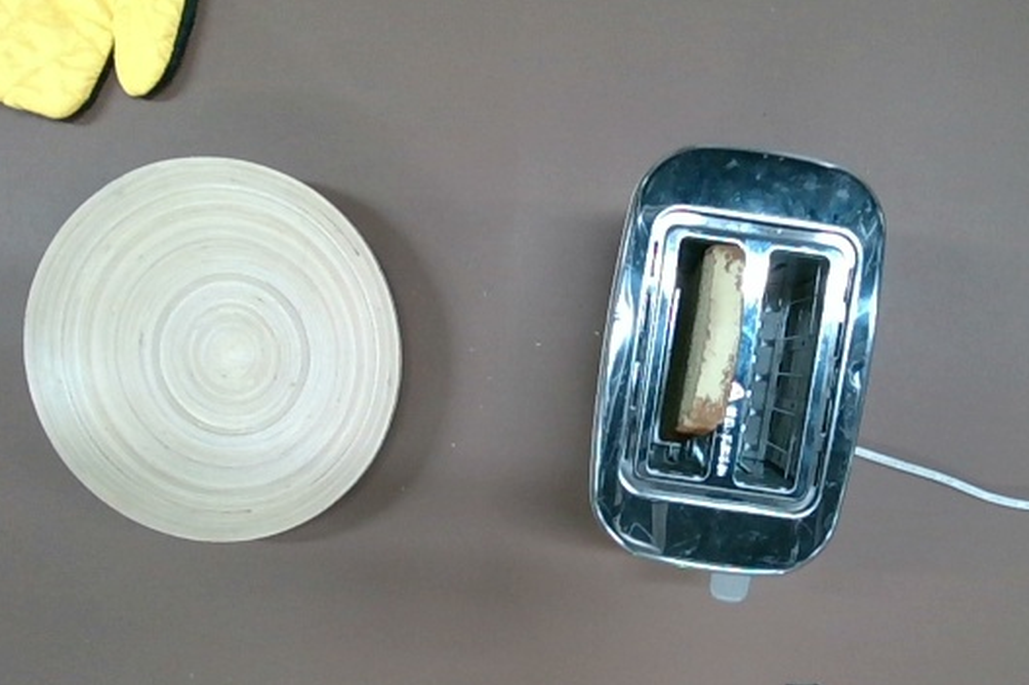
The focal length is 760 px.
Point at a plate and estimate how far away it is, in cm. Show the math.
Position in the image: (215, 348)
Endpoints: (212, 159), (212, 541)
Size in the image = 541 - 159 = 382 px
Physical size ≈ 30.1 cm
Depth = focal length · physical size / size in the image = 760 · 30.1 / 382 = 59.9 cm
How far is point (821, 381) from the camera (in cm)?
44.7
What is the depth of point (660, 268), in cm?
43.6
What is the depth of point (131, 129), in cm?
61.6
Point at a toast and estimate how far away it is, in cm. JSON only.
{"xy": [713, 336], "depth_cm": 40.0}
